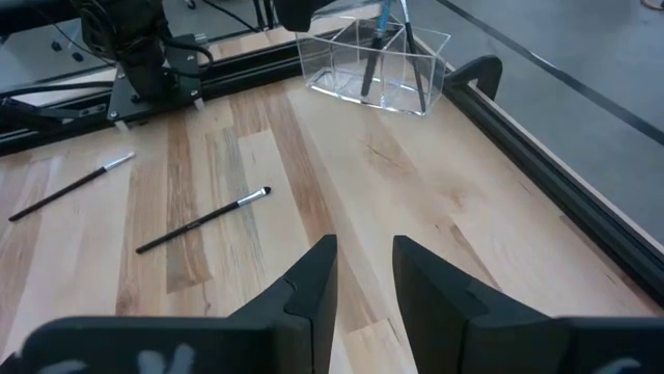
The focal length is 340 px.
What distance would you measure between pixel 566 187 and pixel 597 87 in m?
1.944

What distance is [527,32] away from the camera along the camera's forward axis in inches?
86.67

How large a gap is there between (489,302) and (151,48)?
478 mm

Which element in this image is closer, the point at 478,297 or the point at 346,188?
the point at 478,297

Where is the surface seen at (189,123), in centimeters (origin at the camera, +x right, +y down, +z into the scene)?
(-19.2, -8.7, 44.8)

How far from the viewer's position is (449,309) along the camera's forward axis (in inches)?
2.56

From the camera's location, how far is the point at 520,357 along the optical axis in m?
0.045

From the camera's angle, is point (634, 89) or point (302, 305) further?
point (634, 89)

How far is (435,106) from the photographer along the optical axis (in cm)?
42.0

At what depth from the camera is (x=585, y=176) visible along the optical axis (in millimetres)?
1384

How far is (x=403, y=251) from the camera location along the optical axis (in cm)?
9.2

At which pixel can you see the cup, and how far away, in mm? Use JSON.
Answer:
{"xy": [376, 60], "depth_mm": 392}

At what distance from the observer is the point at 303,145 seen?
15.64 inches

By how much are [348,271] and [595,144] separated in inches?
66.69

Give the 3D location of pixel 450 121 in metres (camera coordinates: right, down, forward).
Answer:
(0.140, -0.080, 0.400)

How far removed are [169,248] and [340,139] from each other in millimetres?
216

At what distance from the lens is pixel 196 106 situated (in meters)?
0.464

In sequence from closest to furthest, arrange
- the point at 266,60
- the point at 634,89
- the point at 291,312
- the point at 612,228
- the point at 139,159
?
the point at 291,312 < the point at 612,228 < the point at 139,159 < the point at 266,60 < the point at 634,89
